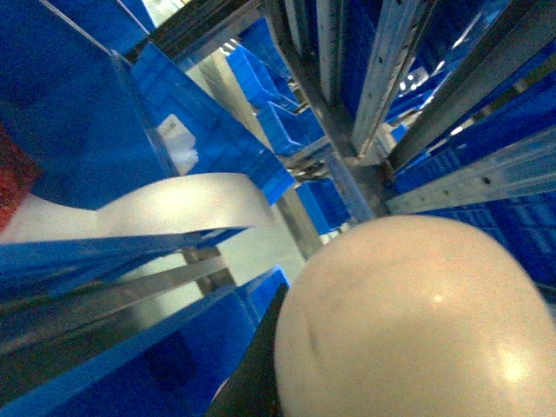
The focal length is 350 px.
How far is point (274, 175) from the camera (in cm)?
63.8
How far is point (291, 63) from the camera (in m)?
1.06
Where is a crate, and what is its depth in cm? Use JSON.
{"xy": [227, 147], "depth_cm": 61.0}
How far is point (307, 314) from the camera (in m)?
0.08
